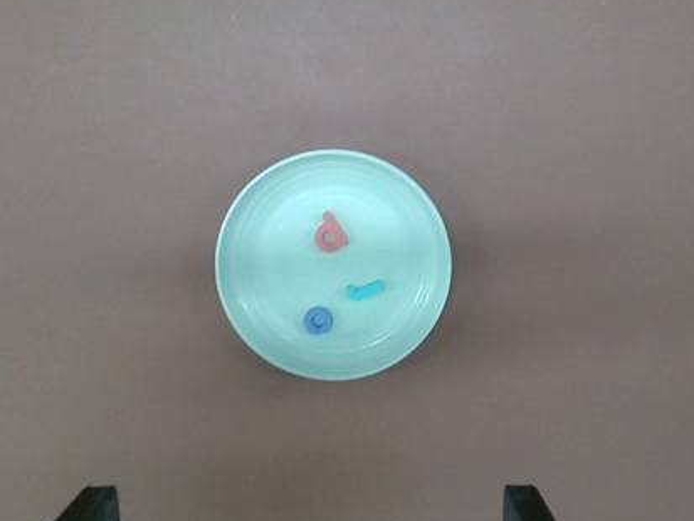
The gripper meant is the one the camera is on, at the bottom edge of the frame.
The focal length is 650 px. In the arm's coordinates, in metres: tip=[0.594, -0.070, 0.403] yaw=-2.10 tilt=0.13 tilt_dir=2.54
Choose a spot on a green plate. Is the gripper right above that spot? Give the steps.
Green plate: at (333, 251)
Spot straight below the gripper: (346, 225)
Offset right in the image ≈ -0.012 m
Offset up in the image ≈ -0.022 m
Image right, in the arm's axes = (cos(yaw), sin(yaw)) = (cos(-2.10), sin(-2.10)) = (-0.505, -0.863)
Image up, in the arm's axes = (-sin(yaw), cos(yaw)) = (0.863, -0.505)
Move = offset right × image right + offset up × image up = -0.012 × (-0.505, -0.863) + (-0.022) × (0.863, -0.505) = (-0.013, 0.021) m
Target = tip + move = (0.594, -0.070) + (-0.013, 0.021) = (0.581, -0.049) m
Distance to move = √((-0.013)² + 0.021²) = 0.025 m
Lined up (within 0.02 m)? 0.025 ≥ 0.02, so no
